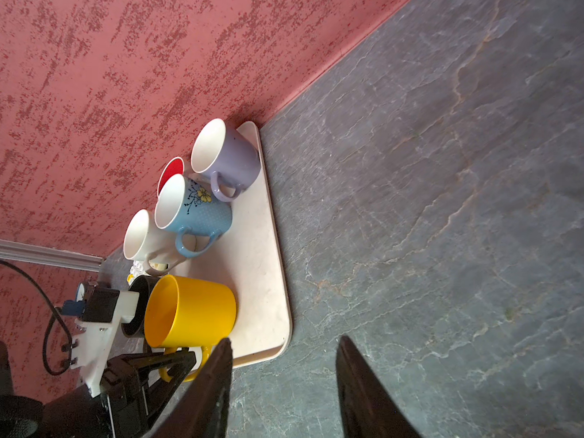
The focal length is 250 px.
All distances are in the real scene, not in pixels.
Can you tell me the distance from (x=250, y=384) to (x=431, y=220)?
283 millimetres

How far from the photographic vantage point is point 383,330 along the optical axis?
0.247 m

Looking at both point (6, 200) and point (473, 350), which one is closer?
point (473, 350)

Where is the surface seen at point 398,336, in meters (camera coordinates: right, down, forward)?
(0.099, 0.103, 0.239)

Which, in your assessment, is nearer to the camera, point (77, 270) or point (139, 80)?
point (139, 80)

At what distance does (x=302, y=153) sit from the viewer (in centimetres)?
37.7

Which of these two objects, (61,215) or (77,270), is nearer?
(61,215)

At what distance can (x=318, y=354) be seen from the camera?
0.278 metres

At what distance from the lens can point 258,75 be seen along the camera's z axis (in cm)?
40.4

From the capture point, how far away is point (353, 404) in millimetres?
76

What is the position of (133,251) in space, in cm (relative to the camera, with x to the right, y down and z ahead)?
(-27.5, 5.2, 41.2)

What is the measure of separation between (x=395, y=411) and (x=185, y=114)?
1.588 ft

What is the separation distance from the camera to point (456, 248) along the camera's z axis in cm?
23.1

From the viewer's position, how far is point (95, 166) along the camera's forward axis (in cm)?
48.4

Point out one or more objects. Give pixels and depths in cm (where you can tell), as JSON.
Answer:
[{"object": "yellow mug", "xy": [196, 311], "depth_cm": 30.1}, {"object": "black mug", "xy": [137, 303]}, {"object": "tray", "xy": [268, 243], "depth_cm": 36.3}, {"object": "blue mug", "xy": [200, 216], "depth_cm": 36.5}]

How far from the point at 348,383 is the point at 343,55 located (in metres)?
0.428

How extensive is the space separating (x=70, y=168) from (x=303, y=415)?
58.4cm

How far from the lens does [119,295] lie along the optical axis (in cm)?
25.5
